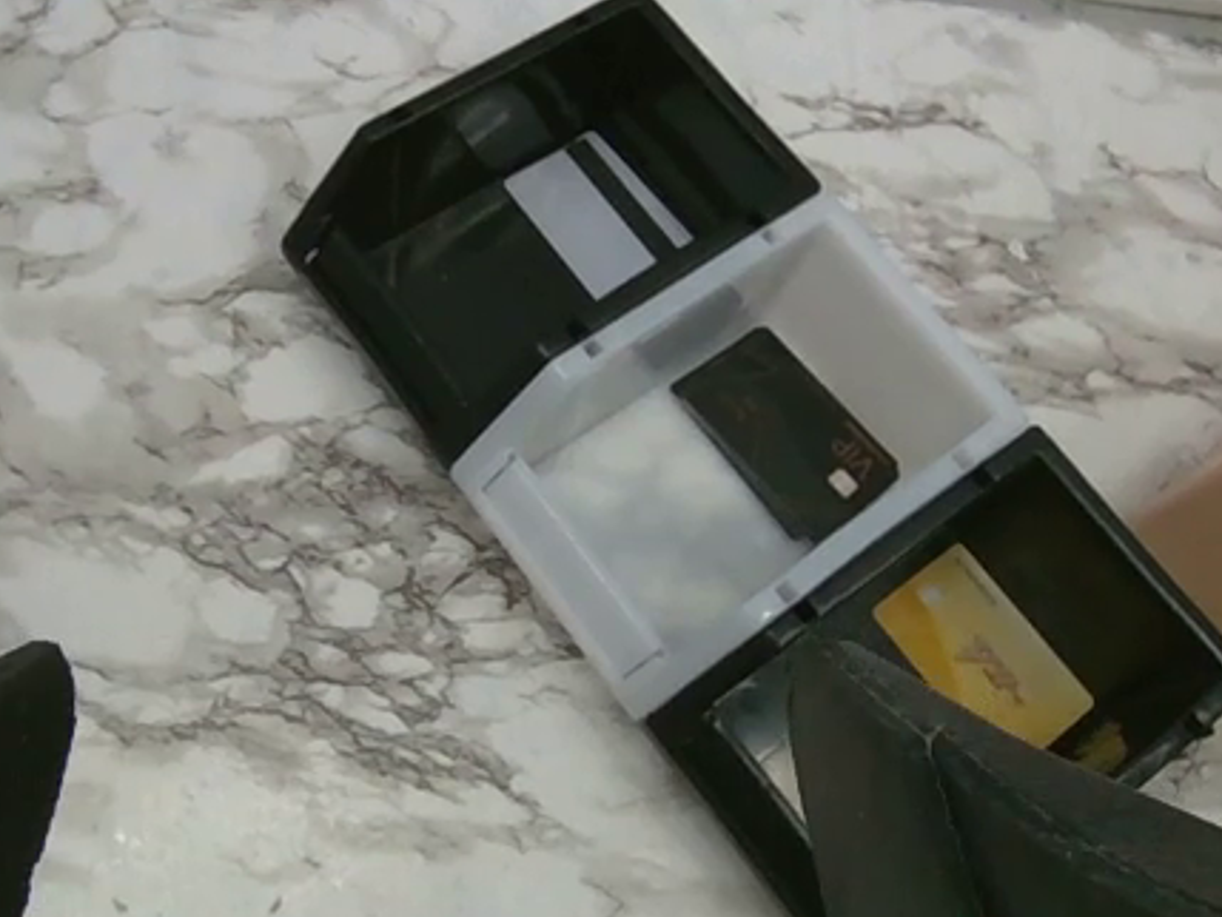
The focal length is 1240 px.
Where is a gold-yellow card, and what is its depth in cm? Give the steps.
Position in the image: (978, 653)
Opposite edges: (915, 579), (1053, 739)
Apparent size = √((1053 - 915)² + (739 - 579)²) = 211 px
Real size ≈ 8.3 cm
Distance from the camera = focal length × real size / apparent size = 1240 × 8.3 / 211 = 48.8 cm
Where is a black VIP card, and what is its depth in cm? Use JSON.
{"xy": [784, 428], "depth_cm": 52.9}
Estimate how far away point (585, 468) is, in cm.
51.8
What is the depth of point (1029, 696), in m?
0.50
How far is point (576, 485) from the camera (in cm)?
51.5
